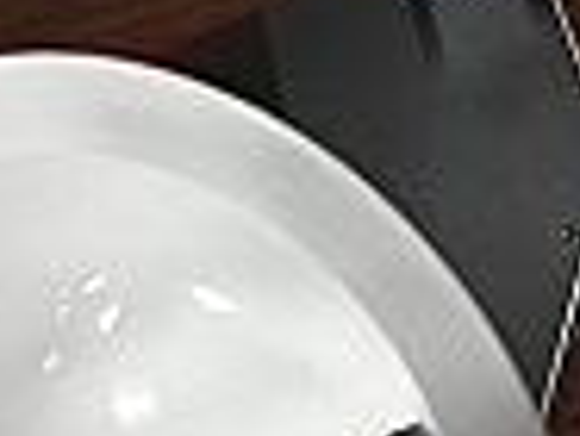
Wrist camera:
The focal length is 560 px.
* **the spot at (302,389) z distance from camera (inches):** 5.9
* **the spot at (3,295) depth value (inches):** 6.6
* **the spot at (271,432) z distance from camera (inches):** 6.1
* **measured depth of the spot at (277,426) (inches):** 6.0
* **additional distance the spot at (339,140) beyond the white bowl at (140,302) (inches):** 10.8
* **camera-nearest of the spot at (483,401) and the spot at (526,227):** spot at (483,401)
